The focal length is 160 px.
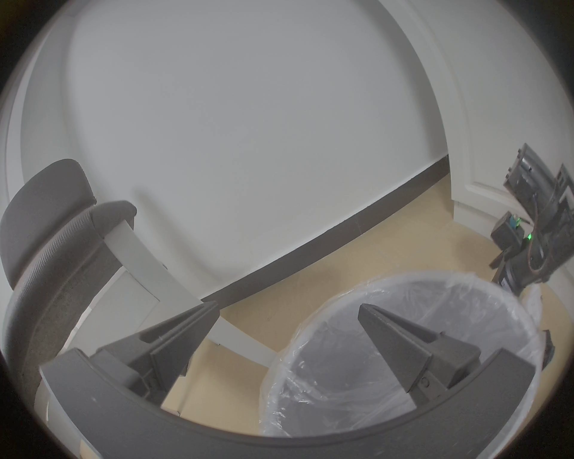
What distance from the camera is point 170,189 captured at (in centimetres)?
39.9

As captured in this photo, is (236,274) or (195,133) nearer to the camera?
(195,133)

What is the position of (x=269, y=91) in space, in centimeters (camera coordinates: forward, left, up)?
(33.4, 4.7, 37.7)

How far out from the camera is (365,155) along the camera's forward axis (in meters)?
0.44

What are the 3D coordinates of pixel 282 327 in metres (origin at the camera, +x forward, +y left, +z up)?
(0.408, 0.011, -0.289)

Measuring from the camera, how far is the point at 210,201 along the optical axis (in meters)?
0.43

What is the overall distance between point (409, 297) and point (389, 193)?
0.50 m

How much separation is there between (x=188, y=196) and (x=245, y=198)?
0.586 feet

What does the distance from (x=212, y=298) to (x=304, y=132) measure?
2.267 feet

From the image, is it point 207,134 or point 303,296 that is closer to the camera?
point 207,134

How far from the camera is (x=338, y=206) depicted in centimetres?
50.0

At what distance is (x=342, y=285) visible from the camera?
0.43 metres

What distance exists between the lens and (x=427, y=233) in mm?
383

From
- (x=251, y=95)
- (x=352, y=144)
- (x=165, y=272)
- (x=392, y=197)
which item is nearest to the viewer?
(x=165, y=272)

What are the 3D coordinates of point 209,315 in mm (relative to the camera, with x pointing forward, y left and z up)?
(78, 46, -51)

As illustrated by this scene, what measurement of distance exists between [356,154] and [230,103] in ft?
1.32

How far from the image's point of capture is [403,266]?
36.0 cm

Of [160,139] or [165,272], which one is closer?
[165,272]

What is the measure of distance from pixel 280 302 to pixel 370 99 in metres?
0.74

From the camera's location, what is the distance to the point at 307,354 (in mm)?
120

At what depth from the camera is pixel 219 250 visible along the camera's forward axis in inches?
19.85

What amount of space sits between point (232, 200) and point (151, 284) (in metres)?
0.37

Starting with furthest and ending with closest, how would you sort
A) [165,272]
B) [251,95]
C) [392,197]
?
[392,197], [251,95], [165,272]
